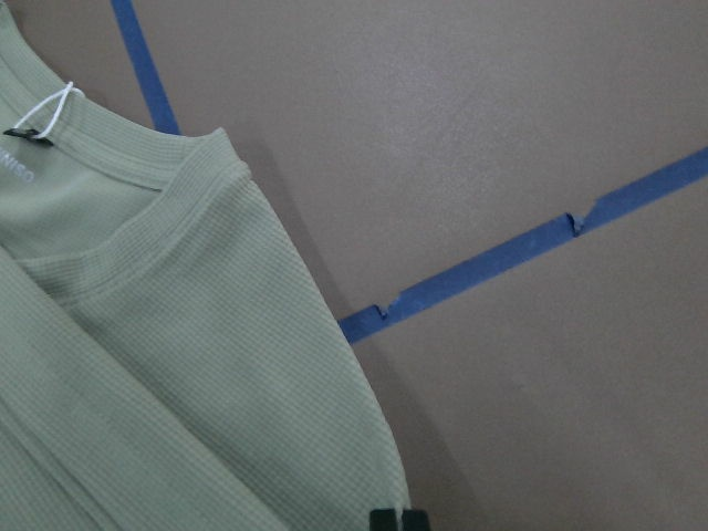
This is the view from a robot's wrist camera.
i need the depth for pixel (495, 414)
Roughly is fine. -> Pixel (495, 414) sits 17 cm from the camera.
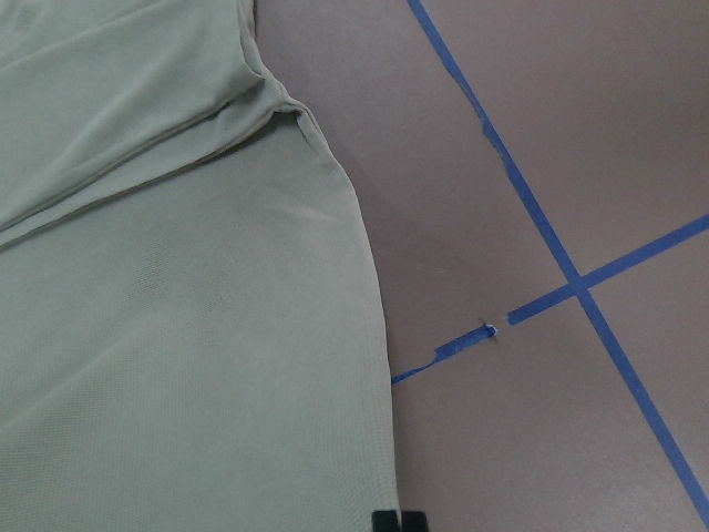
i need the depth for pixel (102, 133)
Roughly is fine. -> Pixel (102, 133) sits 45 cm from the camera.
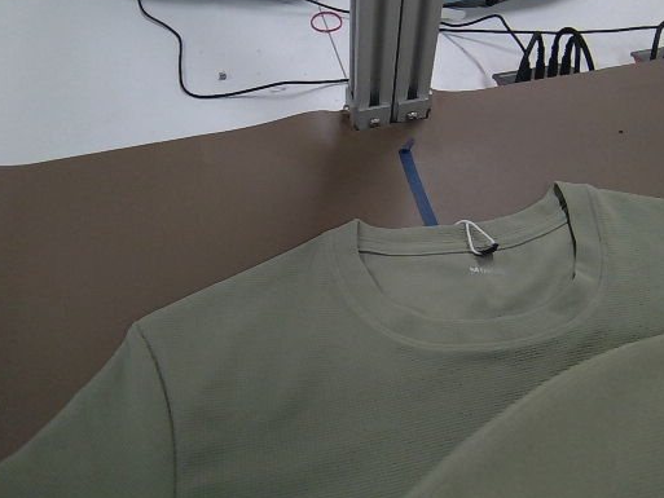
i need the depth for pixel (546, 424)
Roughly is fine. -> Pixel (546, 424) sits 23 cm from the camera.
